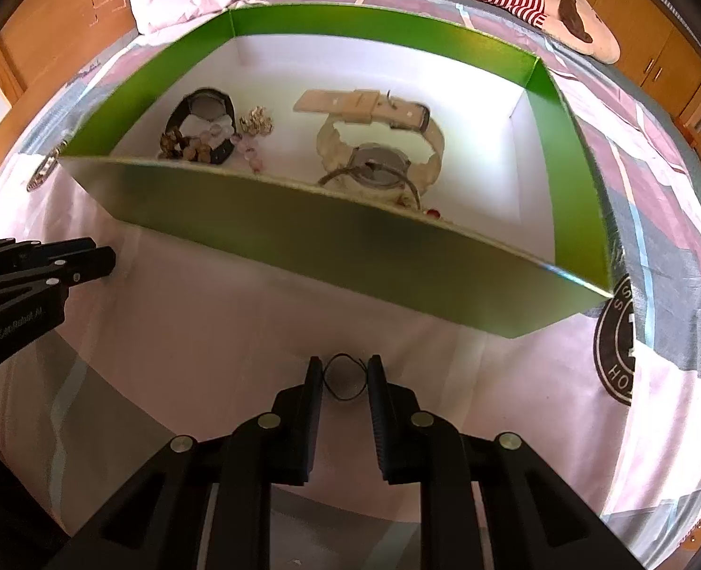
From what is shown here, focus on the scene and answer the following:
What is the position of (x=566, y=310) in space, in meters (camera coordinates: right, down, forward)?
(0.083, 0.009, 0.088)

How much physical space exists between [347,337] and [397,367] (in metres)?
0.027

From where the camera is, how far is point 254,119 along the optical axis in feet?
0.558

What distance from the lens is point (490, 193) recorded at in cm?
16.8

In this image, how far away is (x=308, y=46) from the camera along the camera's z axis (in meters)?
0.193

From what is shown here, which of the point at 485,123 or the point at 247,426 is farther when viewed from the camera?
the point at 485,123

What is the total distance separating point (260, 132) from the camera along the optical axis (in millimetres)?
181

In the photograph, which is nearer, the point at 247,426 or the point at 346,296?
the point at 247,426

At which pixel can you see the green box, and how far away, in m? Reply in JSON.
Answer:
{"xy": [350, 253], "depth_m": 0.105}

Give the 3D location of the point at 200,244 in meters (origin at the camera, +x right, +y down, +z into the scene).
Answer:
(-0.085, -0.024, 0.149)

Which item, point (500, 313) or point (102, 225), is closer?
point (500, 313)

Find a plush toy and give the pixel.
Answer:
(582, 27)

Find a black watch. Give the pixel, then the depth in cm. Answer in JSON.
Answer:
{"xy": [226, 107], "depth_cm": 17.3}

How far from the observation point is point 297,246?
0.374 feet

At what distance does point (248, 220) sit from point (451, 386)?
0.116 metres

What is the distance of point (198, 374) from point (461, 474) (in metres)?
0.124

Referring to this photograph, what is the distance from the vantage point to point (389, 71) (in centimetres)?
20.1

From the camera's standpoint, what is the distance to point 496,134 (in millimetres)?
191

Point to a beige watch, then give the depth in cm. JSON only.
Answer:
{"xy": [426, 125], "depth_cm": 11.3}

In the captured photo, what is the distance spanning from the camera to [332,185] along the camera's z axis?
164mm

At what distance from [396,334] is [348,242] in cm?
5.8
